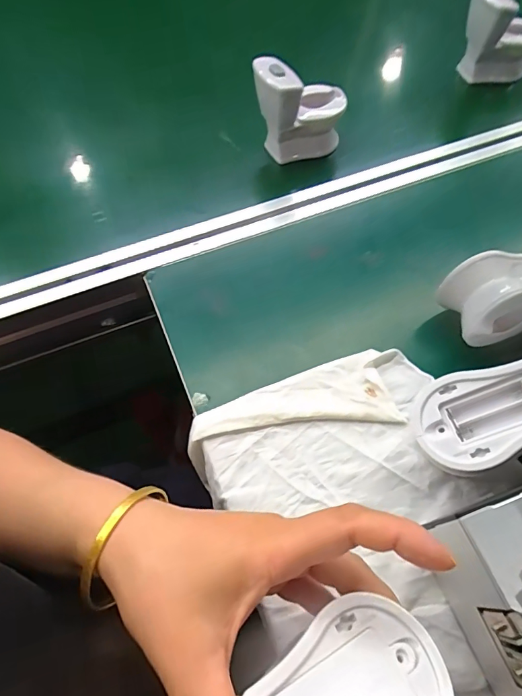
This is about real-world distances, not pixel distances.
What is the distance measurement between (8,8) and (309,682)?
0.748 meters

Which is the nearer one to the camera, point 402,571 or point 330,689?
point 330,689

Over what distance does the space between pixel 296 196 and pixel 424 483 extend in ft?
1.052

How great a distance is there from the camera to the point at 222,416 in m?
0.333

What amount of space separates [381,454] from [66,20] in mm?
547

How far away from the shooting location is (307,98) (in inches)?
18.70

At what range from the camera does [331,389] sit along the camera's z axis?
1.139ft

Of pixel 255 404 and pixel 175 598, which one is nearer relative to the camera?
pixel 175 598

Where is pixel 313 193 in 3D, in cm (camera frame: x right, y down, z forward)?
(5.8, -17.1, 46.4)

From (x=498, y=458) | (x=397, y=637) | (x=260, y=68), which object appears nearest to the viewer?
(x=397, y=637)

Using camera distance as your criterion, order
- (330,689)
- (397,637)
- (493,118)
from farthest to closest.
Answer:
1. (493,118)
2. (397,637)
3. (330,689)

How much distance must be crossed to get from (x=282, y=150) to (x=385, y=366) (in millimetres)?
289

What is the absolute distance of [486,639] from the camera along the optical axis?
26.5 centimetres

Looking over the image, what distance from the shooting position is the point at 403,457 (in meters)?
0.321

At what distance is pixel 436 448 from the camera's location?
0.278 meters

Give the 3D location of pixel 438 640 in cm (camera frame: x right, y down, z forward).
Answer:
(11.3, 18.6, 26.6)

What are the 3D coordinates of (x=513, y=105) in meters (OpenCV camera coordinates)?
(0.364, -0.349, 0.604)

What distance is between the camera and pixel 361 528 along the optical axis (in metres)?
0.182

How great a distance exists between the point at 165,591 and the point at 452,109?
0.706m

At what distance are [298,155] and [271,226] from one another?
0.113 metres

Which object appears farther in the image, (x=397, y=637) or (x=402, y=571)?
(x=402, y=571)

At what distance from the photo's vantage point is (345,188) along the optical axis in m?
0.466

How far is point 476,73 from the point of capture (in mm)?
563
